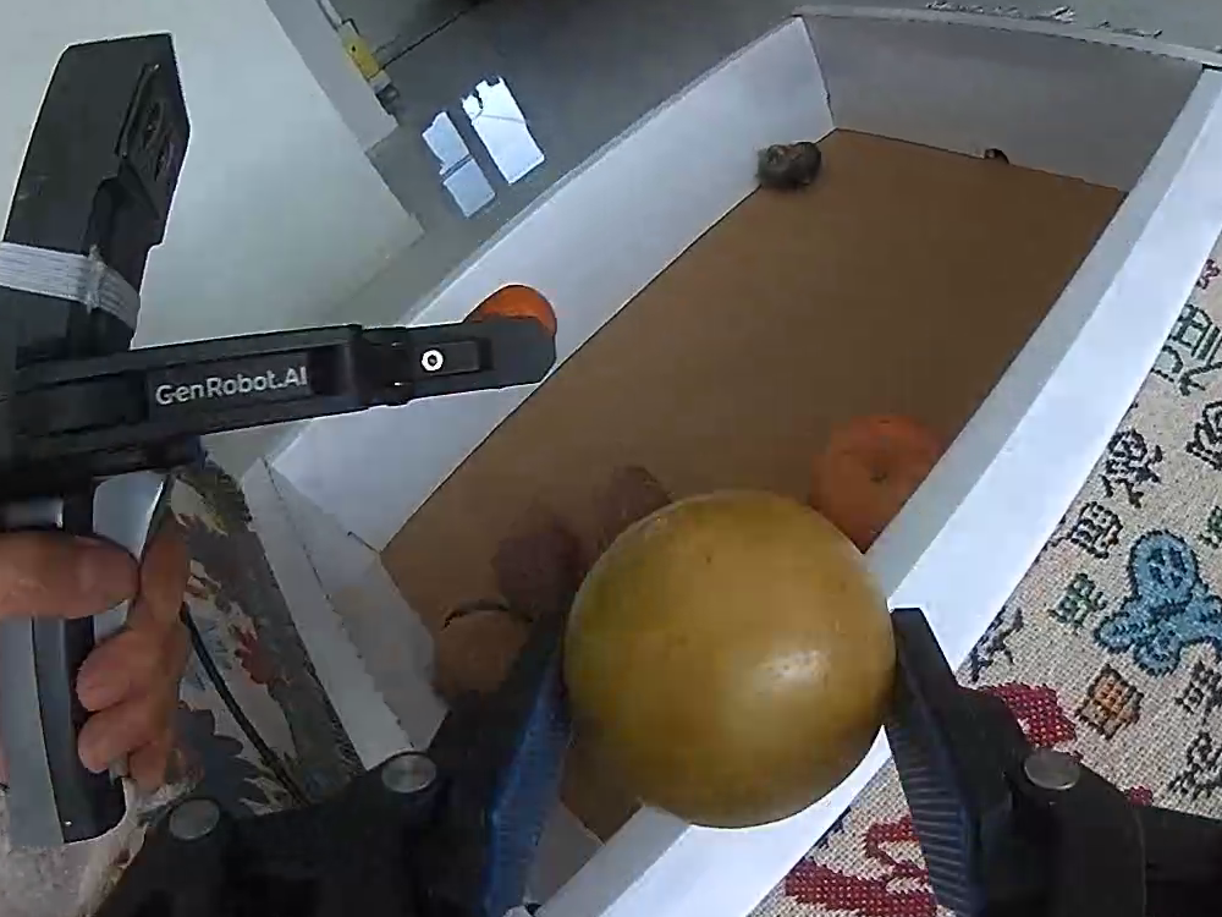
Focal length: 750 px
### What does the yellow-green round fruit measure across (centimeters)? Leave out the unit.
4.7

